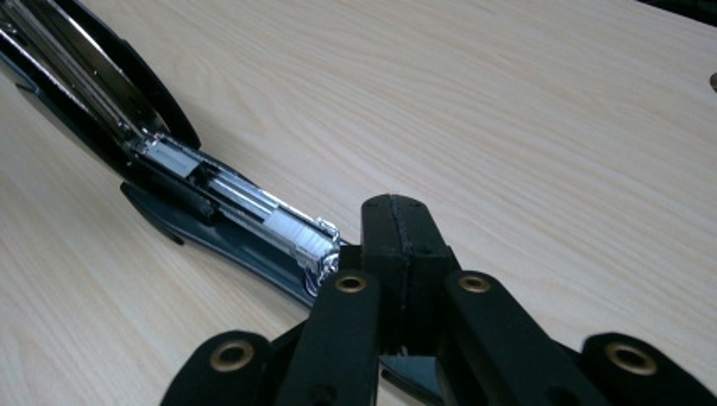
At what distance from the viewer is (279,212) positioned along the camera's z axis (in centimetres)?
17.2

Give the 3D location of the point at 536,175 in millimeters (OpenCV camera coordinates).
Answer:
(117, -18, 239)

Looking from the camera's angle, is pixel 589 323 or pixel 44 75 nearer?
pixel 44 75

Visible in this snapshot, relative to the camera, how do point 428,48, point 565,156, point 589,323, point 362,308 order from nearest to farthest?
point 362,308
point 589,323
point 565,156
point 428,48

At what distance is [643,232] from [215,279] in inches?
9.74

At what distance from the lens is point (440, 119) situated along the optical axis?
10.47 inches

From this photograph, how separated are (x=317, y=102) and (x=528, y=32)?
0.206 m

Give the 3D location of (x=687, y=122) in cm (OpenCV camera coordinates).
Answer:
(24.1, -5.9, 26.7)

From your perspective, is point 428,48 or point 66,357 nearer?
point 66,357

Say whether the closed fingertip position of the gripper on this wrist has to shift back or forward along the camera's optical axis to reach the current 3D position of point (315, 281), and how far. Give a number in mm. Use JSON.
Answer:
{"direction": "forward", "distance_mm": 63}

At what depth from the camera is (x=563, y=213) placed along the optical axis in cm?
22.3

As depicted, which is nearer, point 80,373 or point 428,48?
point 80,373

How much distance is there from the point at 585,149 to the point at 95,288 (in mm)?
313

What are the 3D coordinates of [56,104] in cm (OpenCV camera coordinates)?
(-13.6, -4.5, 16.5)

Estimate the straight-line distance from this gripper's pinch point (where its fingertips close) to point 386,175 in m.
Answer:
0.128

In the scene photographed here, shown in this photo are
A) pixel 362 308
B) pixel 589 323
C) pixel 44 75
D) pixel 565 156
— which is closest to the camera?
pixel 362 308

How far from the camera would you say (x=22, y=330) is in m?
0.182

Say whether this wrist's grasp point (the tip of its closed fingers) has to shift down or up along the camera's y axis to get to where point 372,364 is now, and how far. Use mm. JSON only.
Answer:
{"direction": "down", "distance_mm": 17}

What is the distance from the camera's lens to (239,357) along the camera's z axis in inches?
2.32

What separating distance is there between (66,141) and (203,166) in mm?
140

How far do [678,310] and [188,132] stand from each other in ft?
0.910

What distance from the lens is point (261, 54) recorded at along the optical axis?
30.7 cm

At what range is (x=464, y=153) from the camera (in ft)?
0.815

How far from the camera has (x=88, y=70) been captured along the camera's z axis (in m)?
0.174

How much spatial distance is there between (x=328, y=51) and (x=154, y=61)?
14.4 centimetres

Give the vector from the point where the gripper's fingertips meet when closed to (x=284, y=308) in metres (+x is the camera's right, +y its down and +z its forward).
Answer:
(-0.046, 0.048, 0.076)

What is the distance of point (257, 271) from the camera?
0.604 feet
